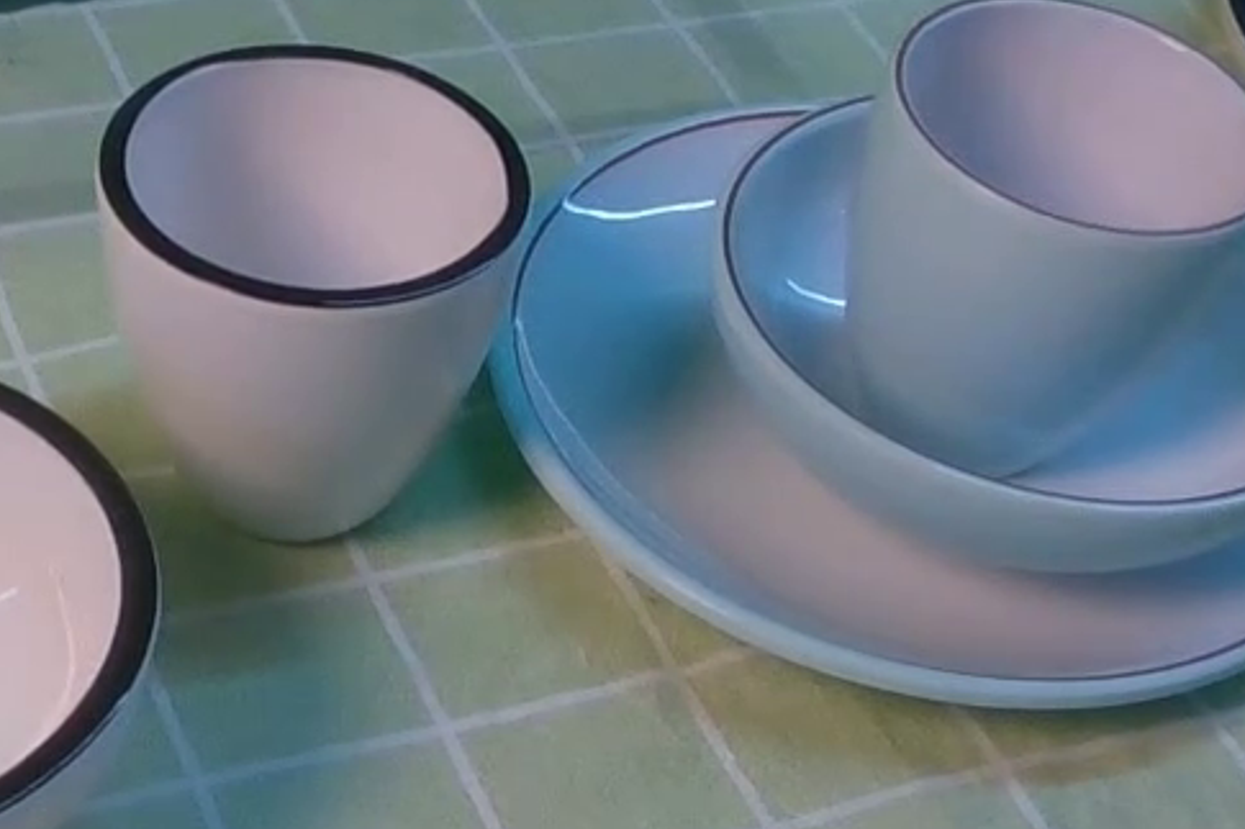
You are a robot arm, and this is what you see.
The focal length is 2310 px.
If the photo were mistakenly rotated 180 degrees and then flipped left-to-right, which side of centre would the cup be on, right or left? Right.
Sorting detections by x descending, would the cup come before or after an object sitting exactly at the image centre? Before.
